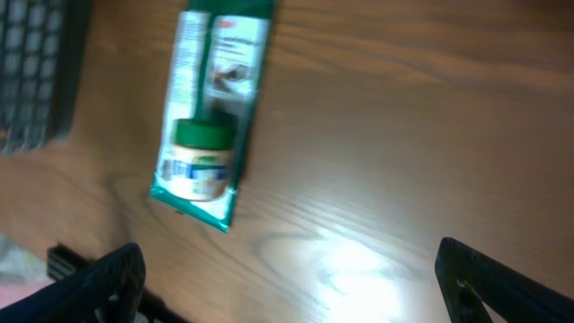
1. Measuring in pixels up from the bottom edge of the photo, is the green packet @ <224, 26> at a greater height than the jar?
yes
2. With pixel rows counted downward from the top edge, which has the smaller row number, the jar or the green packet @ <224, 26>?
the green packet
